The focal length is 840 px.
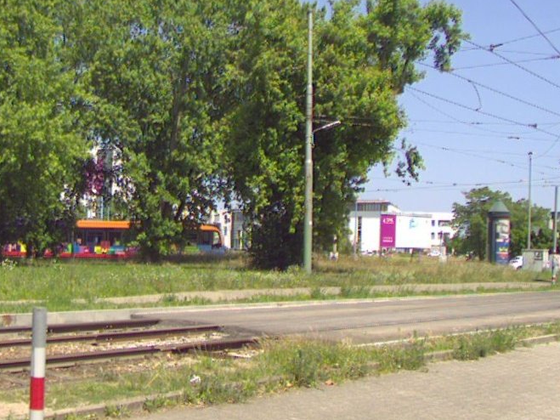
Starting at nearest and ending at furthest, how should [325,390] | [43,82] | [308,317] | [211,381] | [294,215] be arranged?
1. [211,381]
2. [325,390]
3. [308,317]
4. [43,82]
5. [294,215]

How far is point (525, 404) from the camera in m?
9.12

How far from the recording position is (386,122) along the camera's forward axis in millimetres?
36504

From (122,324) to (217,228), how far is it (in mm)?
53321

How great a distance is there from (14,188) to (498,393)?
110 ft

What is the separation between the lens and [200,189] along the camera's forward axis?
51.9 meters

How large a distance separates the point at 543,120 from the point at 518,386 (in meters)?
22.9

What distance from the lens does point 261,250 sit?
41160 millimetres

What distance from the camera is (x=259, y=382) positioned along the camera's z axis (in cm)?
812

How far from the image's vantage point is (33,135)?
33166mm

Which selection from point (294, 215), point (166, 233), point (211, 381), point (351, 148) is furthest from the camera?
point (166, 233)

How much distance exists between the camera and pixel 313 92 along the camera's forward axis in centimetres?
3576

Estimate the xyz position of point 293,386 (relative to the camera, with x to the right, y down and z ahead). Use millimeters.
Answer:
(126, 1710, 8726)

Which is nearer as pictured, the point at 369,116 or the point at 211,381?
the point at 211,381

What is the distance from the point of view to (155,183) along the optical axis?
1794 inches

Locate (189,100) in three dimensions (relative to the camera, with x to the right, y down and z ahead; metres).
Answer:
(-4.46, -5.20, 42.03)

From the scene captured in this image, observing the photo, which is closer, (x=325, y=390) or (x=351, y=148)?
(x=325, y=390)

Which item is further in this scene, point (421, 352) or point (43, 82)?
point (43, 82)

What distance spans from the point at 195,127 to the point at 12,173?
58.9 feet

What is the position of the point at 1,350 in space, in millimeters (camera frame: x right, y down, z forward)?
(-3819, 1887, 11211)

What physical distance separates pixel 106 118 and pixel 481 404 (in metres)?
34.4

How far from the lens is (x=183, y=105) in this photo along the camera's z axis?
139 feet

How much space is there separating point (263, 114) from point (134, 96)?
1470cm
